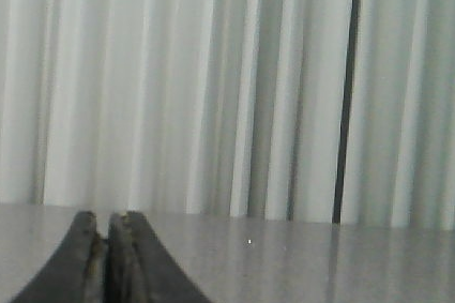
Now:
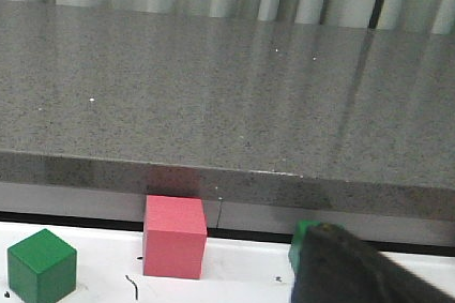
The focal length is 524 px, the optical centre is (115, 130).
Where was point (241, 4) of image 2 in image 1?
[214, 203]
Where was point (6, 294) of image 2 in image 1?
out of view
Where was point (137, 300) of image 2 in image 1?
out of view
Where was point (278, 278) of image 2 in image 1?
out of view
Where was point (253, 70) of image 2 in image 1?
[228, 258]
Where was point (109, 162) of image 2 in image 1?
out of view
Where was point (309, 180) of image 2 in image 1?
out of view
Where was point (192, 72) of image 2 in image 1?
hidden
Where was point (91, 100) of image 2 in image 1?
hidden
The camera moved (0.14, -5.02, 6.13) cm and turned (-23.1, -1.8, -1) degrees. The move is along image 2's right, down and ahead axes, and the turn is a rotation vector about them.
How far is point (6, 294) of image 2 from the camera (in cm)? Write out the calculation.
Match in image 1: out of view, so can't triangulate
Depth ≈ 50.8 cm
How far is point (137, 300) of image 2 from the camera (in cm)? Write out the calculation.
Match in image 1: out of view, so can't triangulate
Depth ≈ 51.2 cm
